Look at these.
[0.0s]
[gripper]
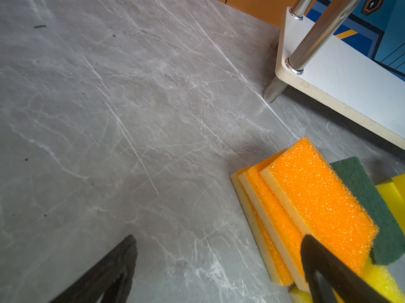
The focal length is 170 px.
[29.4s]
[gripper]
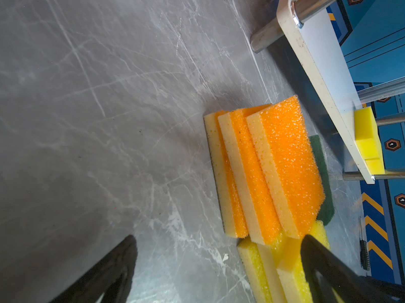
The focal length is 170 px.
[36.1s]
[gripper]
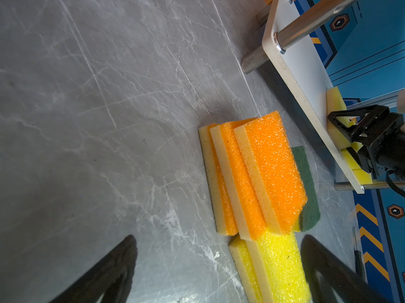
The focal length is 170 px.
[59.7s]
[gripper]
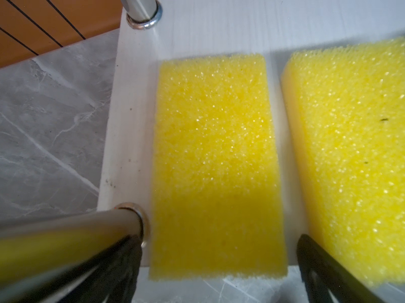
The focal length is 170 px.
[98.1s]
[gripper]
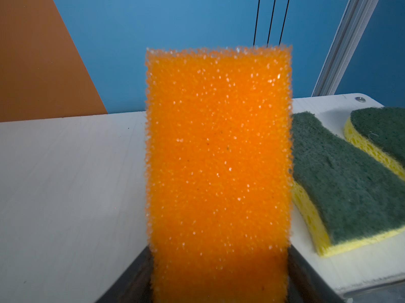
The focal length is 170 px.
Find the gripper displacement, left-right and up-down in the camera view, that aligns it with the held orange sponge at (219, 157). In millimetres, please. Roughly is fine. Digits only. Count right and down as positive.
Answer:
+1, -54
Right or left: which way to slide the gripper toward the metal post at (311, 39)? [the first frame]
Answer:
right
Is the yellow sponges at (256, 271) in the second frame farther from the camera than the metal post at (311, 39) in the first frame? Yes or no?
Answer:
no
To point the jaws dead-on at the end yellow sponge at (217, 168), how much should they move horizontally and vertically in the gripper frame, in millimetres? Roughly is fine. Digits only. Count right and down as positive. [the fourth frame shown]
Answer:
-1, -39
